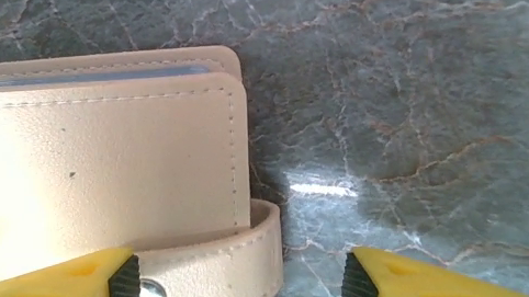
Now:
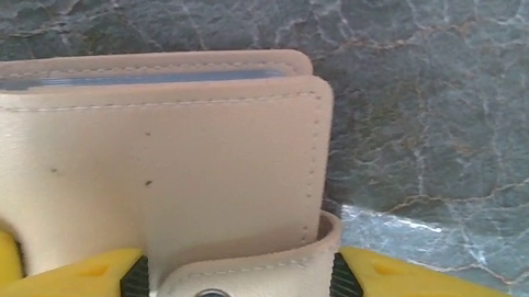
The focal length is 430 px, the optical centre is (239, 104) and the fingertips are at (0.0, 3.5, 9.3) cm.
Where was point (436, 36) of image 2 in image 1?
[339, 15]
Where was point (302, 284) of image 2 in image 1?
[232, 272]
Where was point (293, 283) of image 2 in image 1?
[223, 271]
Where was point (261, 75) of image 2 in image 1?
[184, 71]
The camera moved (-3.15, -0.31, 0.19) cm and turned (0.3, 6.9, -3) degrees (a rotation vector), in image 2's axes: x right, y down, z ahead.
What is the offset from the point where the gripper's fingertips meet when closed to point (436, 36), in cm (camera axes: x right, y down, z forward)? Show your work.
Match in image 1: (339, 15)
Lens distortion: small
Corrected for the turn = (339, 15) rotated by (-0.3, -6.9, 3) degrees = (290, 23)
Parallax in x = 290 - 436 = -146 px
Pixels from centre = 290 - 239 = 51 px
Depth = (focal length * move right - pixels from centre * move ahead) / parallax = (430 * (-3.15) - 51 * 0.19) / (-146) = (-1354.5 - 9.69) / (-146) = -1364.19 / (-146) = 9.3 cm
Right of the camera = (x - centre x) * depth / focal length = (436 - 239) * 9.3 / 430 = 4.3 cm
Down from the camera = (y - centre y) * depth / focal length = (36 - 104) * 9.3 / 430 = -1.5 cm
From the fingertips = (right, down, depth) - fingertips = (4.3, -1.5, 9.3) - (0.0, 3.5, 9.3) = (4.3, -5.0, 0.0) cm
Between the fingers? no
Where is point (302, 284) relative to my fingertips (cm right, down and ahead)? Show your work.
Match in image 1: (232, 272)
Lens distortion: small
Corrected for the turn = (232, 272) rotated by (-0.3, -6.9, 3) degrees = (171, 274)
Parallax in x = 171 - 302 = -131 px
Pixels from centre = 171 - 239 = -68 px
Depth = (focal length * move right - pixels from centre * move ahead) / parallax = (430 * (-3.15) - (-68) * 0.19) / (-131) = (-1354.5 - (-12.92)) / (-131) = -1341.58 / (-131) = 10.2 cm
Right of the camera = (x - centre x) * depth / focal length = (302 - 239) * 10.2 / 430 = 1.5 cm
Down from the camera = (y - centre y) * depth / focal length = (284 - 104) * 10.2 / 430 = 4.3 cm
From the fingertips = (right, down, depth) - fingertips = (1.5, 4.3, 10.2) - (0.0, 3.5, 9.3) = (1.5, 0.8, 0.9) cm
Between the fingers? maybe
